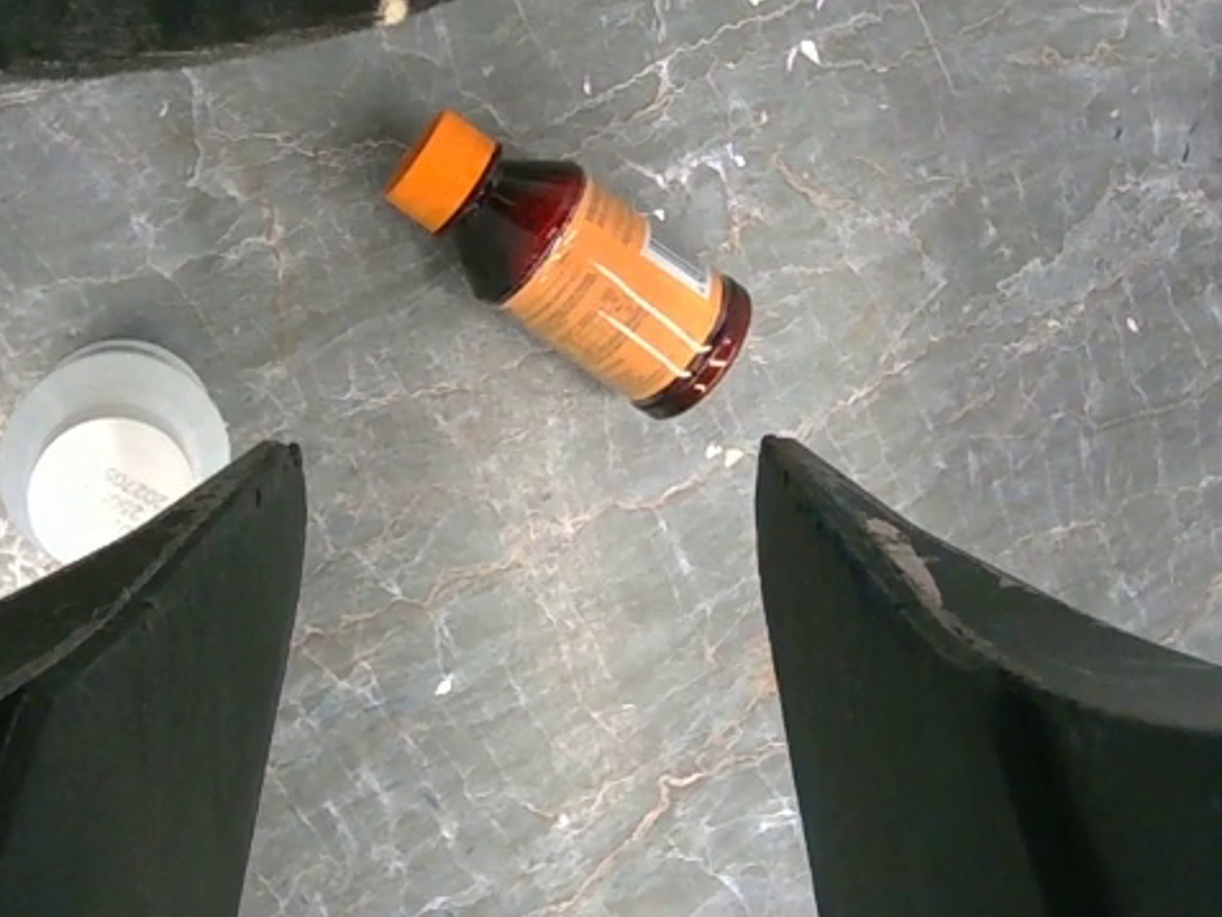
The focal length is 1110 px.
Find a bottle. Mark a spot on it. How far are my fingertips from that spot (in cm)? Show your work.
Where the fingertips would meet: pixel (525, 460), depth ≈ 14.9 cm
Bottle: pixel (572, 265), depth ≈ 27.9 cm
Forward = object depth - fingertip depth = 27.9 - 14.9 = 13.0 cm
Right of the fingertips ≈ 1.0 cm
Down from the fingertips ≈ -3.3 cm
Distance = √(forward² + right² + down²) = √(13.0² + 1.0² + (-3.3)²) = 13.4 cm
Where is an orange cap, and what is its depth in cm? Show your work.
Position in the image: (444, 170)
Edges: (410, 217), (472, 129)
Span in the image = √((472 - 410)² + (217 - 129)²) = 108 px
Real span ≈ 2.7 cm
Distance = focal length · real span / span in the image = 1110 · 2.7 / 108 = 27.8 cm
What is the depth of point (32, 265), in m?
0.281
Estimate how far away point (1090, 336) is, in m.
0.385
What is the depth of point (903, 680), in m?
0.088
